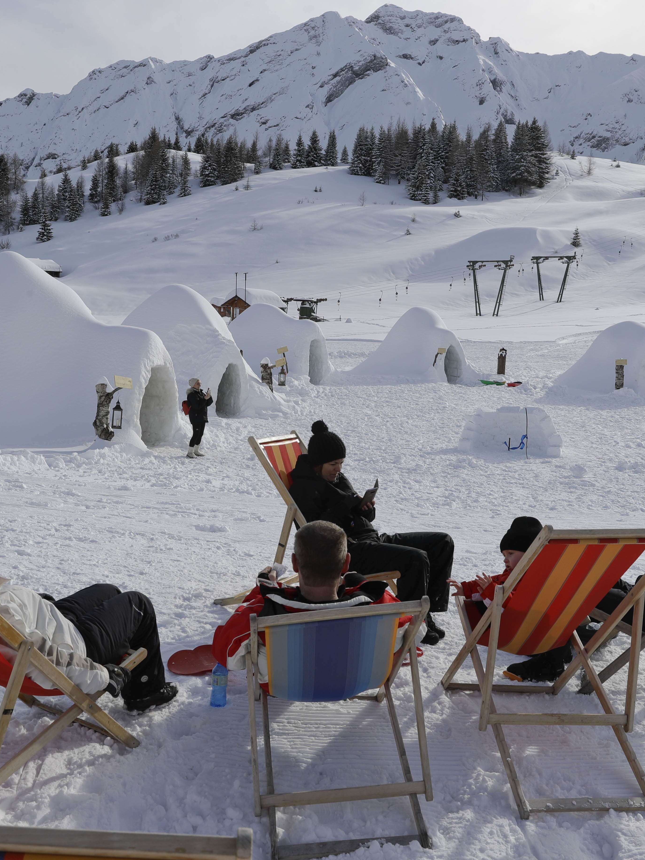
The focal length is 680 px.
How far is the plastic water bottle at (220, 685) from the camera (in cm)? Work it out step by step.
Edges: (219, 663), (217, 707)
Actual size ≈ 19.3 cm
Size in pixels = √((219 - 217)² + (707 - 663)²) = 44 px
Distance from the camera = focal length · actual size / size in pixels = 680 · 19.3 / 44 = 298.3 cm
